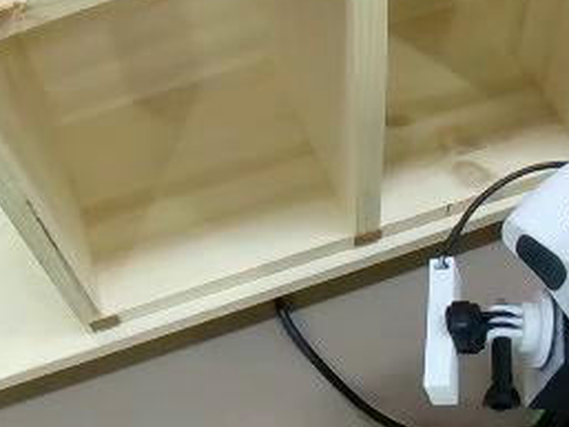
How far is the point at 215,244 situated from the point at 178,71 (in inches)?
5.98

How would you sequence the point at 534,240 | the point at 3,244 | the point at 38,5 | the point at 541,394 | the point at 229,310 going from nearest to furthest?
the point at 38,5
the point at 534,240
the point at 541,394
the point at 229,310
the point at 3,244

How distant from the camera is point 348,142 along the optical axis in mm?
480

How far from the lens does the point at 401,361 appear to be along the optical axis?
567mm

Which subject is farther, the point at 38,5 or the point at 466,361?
the point at 466,361

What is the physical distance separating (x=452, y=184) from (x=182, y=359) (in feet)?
0.766

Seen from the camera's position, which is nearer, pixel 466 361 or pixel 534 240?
pixel 534 240

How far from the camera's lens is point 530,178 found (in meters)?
0.564

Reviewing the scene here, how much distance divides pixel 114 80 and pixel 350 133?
0.222 m

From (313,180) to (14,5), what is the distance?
302 millimetres

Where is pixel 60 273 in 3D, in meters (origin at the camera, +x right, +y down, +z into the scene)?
(-0.133, 0.035, 0.467)

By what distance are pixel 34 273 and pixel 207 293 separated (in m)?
0.134

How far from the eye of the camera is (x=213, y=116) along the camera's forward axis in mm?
614

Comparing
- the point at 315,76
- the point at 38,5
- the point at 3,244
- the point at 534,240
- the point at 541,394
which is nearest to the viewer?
the point at 38,5

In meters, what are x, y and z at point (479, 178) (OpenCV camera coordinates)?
(0.139, -0.027, 0.564)

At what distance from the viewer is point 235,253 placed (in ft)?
1.800

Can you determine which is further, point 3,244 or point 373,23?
point 3,244

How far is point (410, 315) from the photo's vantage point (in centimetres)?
58.6

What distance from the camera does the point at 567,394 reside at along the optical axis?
15.16 inches

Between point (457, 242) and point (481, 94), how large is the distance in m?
0.115

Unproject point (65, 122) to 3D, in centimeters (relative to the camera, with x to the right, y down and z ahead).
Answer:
(-17.0, -7.4, 61.3)

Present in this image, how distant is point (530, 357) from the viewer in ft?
1.285

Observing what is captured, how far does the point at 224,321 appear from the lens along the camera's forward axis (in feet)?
1.947
